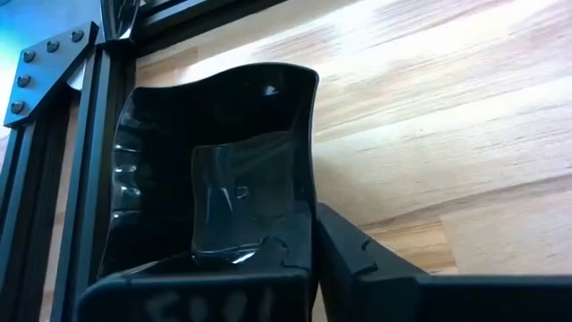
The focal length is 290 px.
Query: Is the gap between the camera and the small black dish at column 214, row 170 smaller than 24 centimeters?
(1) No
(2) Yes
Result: 2
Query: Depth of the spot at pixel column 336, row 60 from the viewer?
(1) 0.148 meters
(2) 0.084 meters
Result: 1
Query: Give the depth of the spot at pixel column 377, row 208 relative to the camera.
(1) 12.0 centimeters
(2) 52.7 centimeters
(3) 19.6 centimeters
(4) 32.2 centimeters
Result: 1
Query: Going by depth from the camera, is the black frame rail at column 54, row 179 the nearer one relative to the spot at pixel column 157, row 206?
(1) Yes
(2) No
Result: 2
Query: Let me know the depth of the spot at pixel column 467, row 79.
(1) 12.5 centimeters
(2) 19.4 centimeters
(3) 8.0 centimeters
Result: 1
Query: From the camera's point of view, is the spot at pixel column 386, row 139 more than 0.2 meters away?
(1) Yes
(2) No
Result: 2
